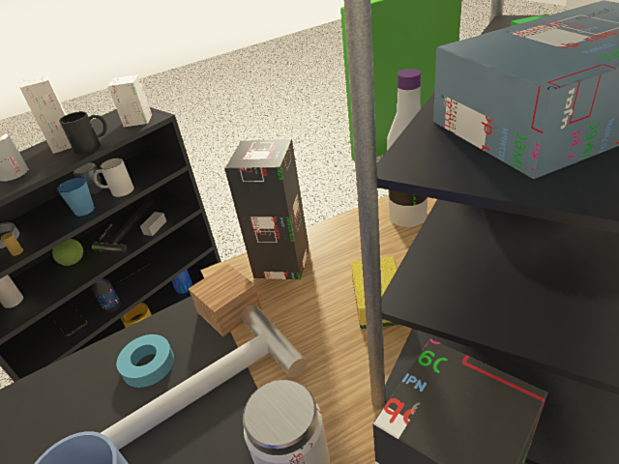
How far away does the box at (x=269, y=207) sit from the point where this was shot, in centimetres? 59.1 cm
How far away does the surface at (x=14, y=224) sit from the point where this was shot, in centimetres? 135.6 cm
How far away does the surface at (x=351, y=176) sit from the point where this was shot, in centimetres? 266.1 cm
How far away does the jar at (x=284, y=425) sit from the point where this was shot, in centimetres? 38.8 cm
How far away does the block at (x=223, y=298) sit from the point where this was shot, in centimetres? 58.7 cm
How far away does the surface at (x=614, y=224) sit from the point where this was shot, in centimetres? 26.1 cm
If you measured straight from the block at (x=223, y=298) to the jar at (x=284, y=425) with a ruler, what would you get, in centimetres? 23.0 cm
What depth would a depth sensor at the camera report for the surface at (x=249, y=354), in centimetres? 54.3 cm
